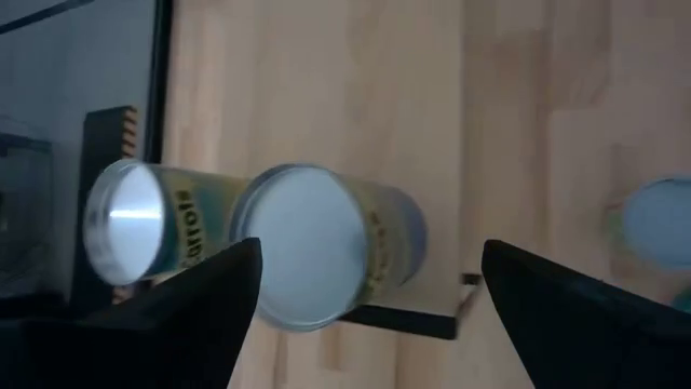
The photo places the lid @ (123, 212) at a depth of 20cm.
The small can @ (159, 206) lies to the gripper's left.
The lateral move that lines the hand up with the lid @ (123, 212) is 14cm to the left.
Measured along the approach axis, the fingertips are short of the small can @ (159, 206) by 7cm.
